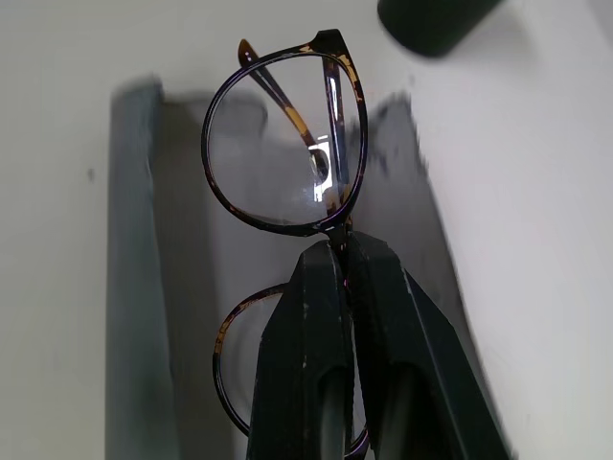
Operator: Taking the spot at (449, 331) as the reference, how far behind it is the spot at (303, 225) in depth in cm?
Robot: 3 cm, approximately.
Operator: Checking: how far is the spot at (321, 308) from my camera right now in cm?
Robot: Maybe 7 cm.
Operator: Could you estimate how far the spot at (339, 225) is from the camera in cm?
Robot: Close to 10 cm.
